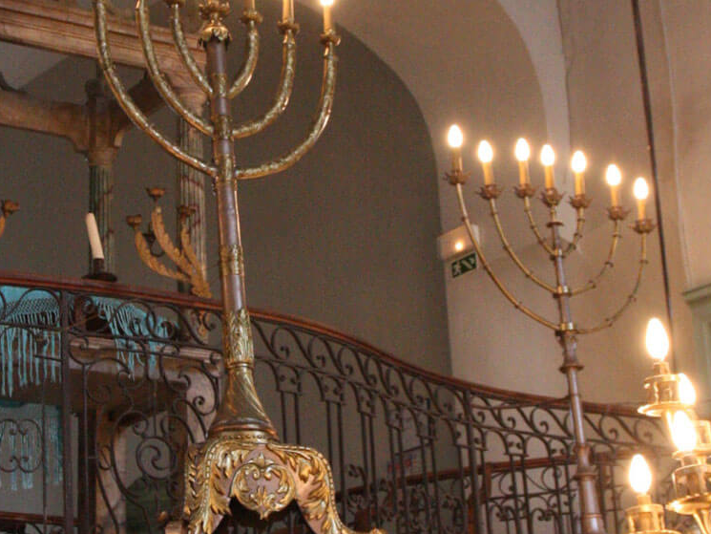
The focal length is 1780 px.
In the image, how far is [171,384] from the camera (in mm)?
8724

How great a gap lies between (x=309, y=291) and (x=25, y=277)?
6.31 m

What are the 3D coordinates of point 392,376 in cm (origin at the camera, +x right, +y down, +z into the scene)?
(28, 84, 1375)

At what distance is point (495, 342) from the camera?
12305 mm

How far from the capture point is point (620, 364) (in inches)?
455

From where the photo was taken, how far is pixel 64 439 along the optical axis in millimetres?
7655

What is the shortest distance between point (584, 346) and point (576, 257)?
586mm

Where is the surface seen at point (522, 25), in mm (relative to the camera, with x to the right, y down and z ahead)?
(1144, -1662, 12489)

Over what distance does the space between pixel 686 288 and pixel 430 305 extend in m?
2.47

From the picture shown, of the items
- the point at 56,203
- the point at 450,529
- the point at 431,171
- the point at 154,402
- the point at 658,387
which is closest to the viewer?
the point at 658,387

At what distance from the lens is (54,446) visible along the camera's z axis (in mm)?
9973

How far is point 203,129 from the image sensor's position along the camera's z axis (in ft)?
21.5

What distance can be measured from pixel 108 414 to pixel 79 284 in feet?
3.97

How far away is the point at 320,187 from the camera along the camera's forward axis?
14.2 metres

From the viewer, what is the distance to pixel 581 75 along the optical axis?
12.4 m

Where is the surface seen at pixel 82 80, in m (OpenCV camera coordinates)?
(-2.41, -1.64, 15.66)

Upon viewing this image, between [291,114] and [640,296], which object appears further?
[291,114]

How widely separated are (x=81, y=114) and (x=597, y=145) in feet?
12.3

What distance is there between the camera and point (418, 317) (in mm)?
13280

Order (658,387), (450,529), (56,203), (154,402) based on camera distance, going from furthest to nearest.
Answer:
(56,203)
(450,529)
(154,402)
(658,387)

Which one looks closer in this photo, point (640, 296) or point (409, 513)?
point (409, 513)

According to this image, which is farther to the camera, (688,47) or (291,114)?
(291,114)

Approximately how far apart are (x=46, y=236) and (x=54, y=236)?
5.2 inches
